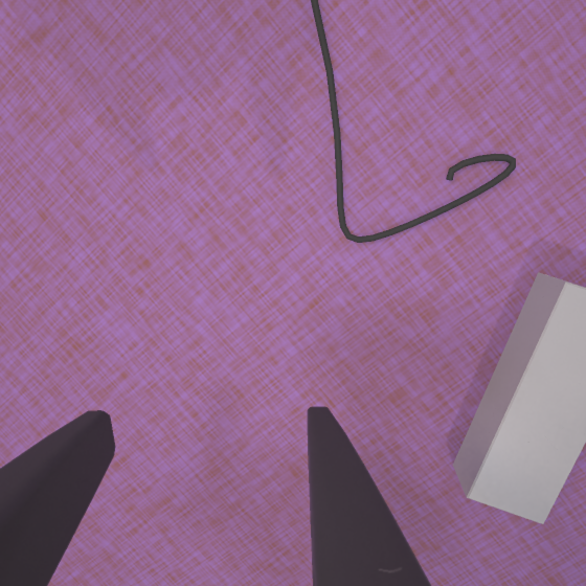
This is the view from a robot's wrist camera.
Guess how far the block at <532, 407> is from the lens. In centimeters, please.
19.0 centimeters
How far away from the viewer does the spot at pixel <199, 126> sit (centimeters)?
21.2 centimeters
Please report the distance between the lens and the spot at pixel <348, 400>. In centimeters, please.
23.0 centimeters
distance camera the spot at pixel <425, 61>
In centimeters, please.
19.4 centimeters
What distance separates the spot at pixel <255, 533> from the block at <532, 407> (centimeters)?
16.7 centimeters
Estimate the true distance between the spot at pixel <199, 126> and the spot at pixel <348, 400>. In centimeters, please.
15.8 centimeters
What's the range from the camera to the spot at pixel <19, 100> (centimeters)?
22.0 centimeters
